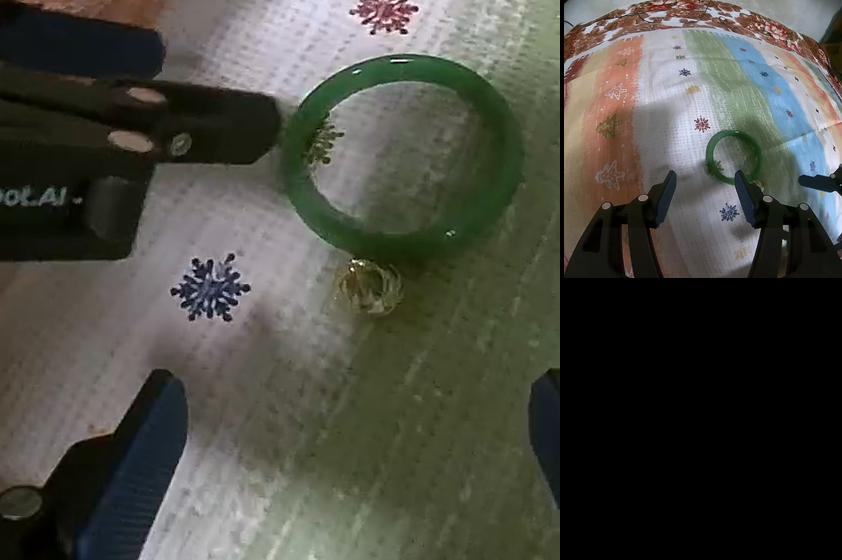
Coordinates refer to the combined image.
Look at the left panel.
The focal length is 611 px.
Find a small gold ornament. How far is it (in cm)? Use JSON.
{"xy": [368, 287], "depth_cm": 17.0}
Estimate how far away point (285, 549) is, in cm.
14.0
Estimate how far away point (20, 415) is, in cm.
16.0
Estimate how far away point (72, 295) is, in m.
0.177
